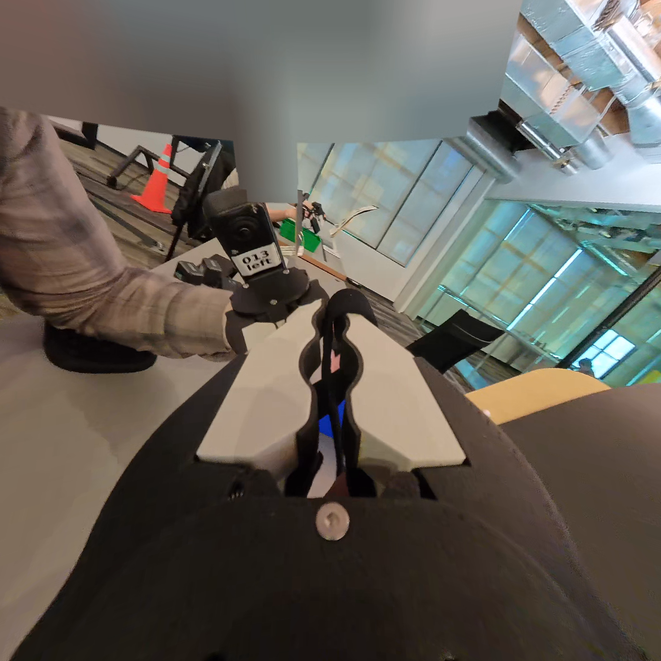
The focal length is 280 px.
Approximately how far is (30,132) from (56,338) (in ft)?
0.805

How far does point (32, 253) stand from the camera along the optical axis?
28.3cm

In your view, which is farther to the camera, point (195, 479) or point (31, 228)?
point (31, 228)

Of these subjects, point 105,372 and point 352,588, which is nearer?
point 352,588

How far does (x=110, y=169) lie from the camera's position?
3493 mm

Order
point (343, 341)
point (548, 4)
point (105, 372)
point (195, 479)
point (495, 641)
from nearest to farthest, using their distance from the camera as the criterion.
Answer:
point (495, 641)
point (195, 479)
point (343, 341)
point (105, 372)
point (548, 4)

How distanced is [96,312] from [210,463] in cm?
40.5

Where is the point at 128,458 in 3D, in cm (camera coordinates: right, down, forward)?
(-22.2, 14.2, 30.6)

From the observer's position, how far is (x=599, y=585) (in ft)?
0.669

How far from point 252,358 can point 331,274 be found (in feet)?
6.127

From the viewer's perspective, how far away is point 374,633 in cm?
3.8

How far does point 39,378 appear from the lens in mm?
327

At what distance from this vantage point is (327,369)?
0.536 ft

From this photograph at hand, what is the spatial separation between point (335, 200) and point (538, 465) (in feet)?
16.811

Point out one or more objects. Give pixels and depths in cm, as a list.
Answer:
- strap (345,300): 12.6 cm
- orange cone (157,186): 307.0 cm

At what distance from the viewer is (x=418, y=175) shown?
4747 millimetres

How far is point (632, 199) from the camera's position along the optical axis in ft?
8.524

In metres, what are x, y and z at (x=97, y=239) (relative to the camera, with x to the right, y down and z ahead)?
(-0.268, -0.105, 0.319)
